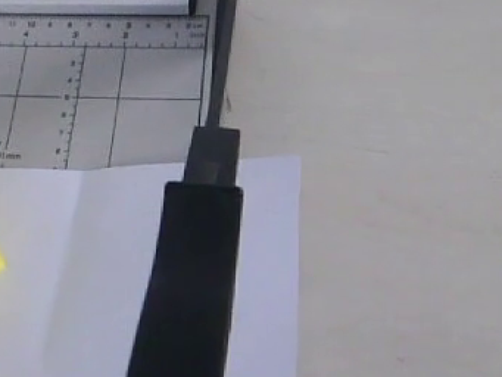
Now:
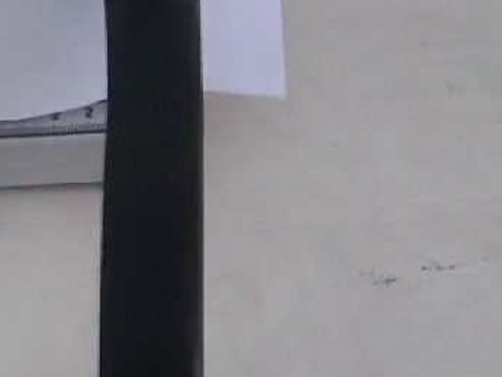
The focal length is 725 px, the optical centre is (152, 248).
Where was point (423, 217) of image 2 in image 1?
out of view
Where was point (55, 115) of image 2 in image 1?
out of view
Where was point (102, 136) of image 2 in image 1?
out of view
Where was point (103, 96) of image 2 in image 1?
out of view
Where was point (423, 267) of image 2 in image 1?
out of view
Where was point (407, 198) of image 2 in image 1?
out of view
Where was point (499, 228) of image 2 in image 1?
out of view
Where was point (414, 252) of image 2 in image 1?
out of view
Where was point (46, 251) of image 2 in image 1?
out of view
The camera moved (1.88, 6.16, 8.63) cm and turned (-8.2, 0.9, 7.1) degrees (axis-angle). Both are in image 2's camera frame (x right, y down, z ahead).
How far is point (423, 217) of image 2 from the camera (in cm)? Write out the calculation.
Same point in image 1: out of view, so can't triangulate
Depth ≈ 21.6 cm
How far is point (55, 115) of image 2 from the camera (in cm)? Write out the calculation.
Same point in image 1: out of view, so can't triangulate
Depth ≈ 20.7 cm
